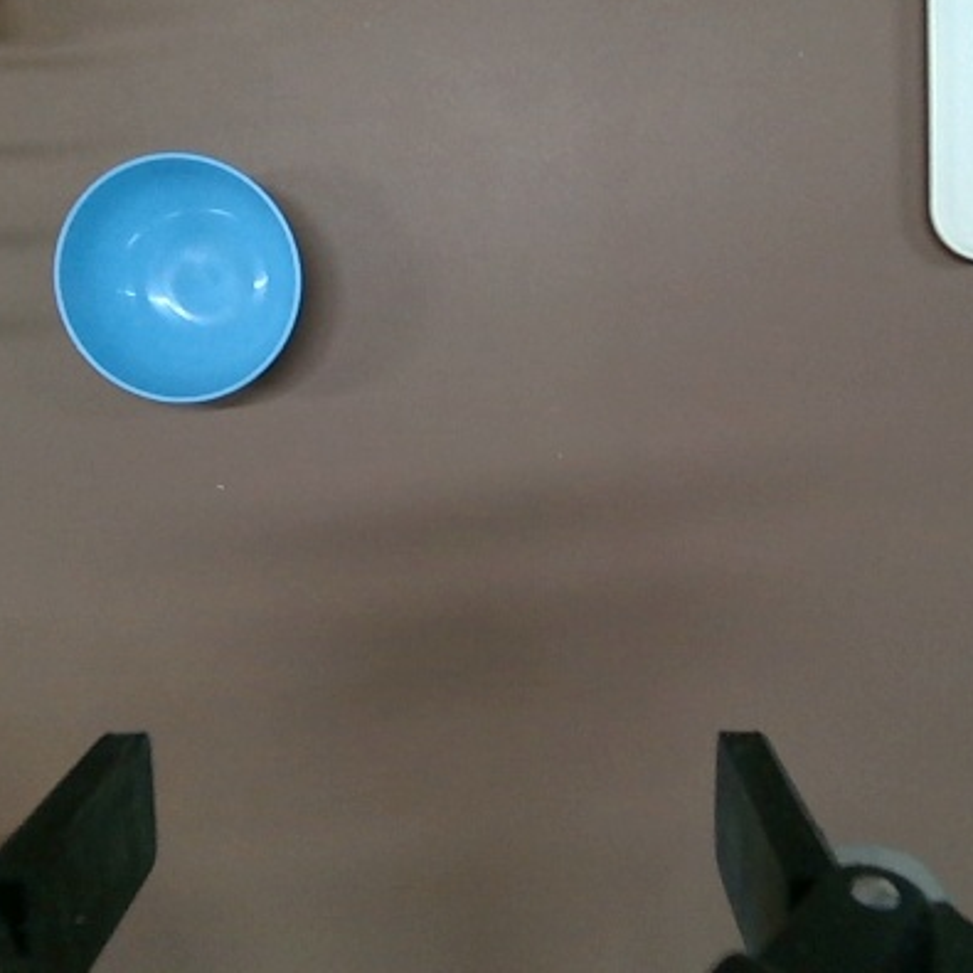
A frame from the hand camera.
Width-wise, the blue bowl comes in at 13.2 centimeters.
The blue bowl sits 54.9 centimeters from the camera.
